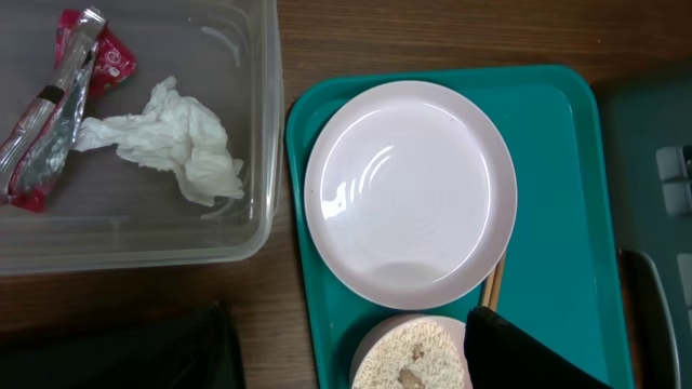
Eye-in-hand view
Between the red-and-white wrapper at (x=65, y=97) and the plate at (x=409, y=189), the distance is 24.8 cm.
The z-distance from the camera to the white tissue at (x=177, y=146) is 22.8 cm.
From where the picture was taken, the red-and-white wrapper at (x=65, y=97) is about 21.2 cm away.
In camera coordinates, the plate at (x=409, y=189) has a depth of 30.2 cm.
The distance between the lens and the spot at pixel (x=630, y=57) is 37.6 cm.
